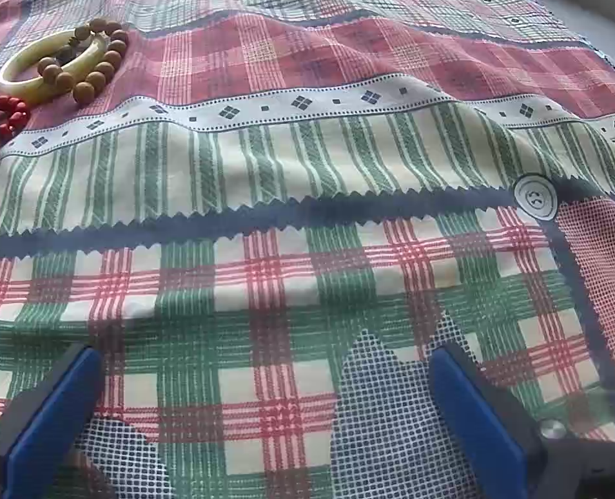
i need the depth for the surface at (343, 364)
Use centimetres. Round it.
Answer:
Somewhere near 11 cm.
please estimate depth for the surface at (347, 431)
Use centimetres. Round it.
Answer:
10 cm from the camera.
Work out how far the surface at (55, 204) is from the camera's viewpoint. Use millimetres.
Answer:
It's 136 mm away.
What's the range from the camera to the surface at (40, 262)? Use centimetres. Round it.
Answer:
That's 12 cm.
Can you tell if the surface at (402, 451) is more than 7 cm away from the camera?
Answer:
yes
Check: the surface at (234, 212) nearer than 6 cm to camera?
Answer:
no
